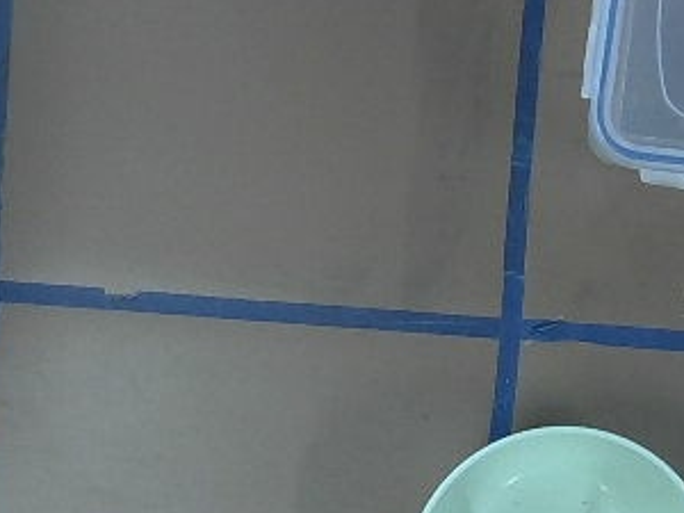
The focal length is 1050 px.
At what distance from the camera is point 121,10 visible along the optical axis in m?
0.509

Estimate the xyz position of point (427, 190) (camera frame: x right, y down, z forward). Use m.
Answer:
(0.040, -0.031, 0.495)

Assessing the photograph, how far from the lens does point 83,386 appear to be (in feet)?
1.667

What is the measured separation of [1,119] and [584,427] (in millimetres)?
307

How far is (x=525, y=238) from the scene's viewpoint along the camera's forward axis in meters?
0.491

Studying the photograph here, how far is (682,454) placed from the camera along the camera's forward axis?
484 mm

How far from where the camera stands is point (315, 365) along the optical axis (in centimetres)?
49.9

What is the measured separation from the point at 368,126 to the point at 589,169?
105 millimetres

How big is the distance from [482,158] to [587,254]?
67mm

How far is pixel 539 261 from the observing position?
49.0 cm

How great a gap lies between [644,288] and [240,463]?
8.21 inches

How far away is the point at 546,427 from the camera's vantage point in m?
0.445

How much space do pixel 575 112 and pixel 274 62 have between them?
141mm

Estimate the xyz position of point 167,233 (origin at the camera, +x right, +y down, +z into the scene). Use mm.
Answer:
(-80, -10, 505)

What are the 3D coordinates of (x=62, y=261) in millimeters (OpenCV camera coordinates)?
(-129, 3, 509)

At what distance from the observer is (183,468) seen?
1.654ft

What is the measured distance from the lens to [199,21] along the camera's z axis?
50.5cm
